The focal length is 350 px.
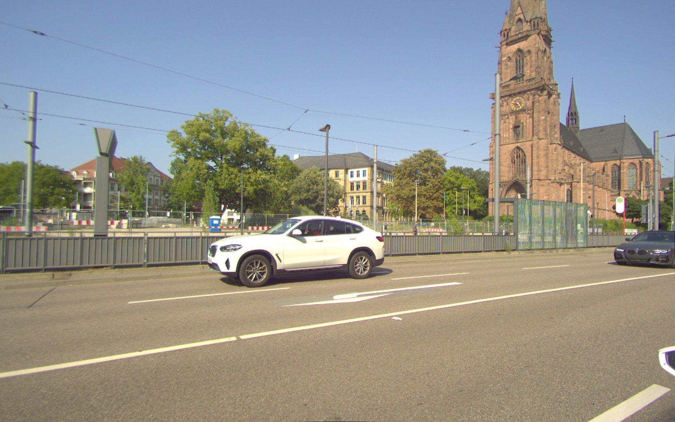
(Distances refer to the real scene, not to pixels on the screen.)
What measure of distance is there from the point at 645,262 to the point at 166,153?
6363 centimetres

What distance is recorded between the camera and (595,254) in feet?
58.9

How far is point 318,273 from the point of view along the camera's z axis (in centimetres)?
970

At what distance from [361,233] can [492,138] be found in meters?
11.8

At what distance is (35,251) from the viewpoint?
8289 mm

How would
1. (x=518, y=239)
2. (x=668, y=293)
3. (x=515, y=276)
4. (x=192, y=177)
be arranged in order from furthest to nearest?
(x=192, y=177), (x=518, y=239), (x=515, y=276), (x=668, y=293)

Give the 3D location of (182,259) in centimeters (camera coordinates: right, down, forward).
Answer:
(-454, 127, 997)

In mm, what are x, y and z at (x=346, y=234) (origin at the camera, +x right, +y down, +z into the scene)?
(162, 535, 9095)

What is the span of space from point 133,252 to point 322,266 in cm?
516

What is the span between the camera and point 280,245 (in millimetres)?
8090

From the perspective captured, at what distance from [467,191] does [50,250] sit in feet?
256

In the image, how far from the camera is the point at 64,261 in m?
8.58

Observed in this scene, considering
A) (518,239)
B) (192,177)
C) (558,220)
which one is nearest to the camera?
(518,239)

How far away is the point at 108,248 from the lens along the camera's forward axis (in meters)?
9.04

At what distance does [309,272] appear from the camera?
9835 millimetres

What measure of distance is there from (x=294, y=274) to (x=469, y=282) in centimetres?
453

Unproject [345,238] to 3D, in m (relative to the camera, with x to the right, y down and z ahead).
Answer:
(0.15, 0.62, 9.06)

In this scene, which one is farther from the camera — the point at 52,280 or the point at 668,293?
the point at 52,280

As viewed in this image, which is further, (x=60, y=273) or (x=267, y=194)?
(x=267, y=194)

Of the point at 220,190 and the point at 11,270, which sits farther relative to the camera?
the point at 220,190

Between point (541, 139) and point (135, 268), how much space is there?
288 feet

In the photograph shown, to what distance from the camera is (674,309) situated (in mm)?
6031

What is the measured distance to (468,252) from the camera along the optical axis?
16.1 m
